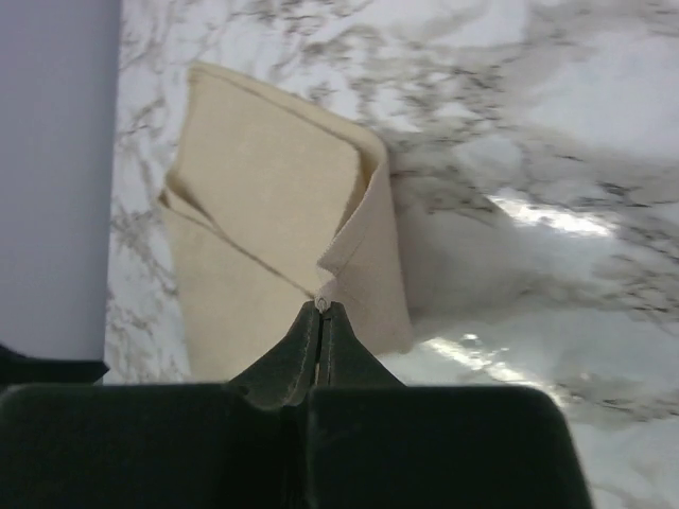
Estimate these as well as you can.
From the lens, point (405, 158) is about 282 mm away.
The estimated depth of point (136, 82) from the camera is 582 mm.
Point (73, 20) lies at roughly 596 mm from the camera.
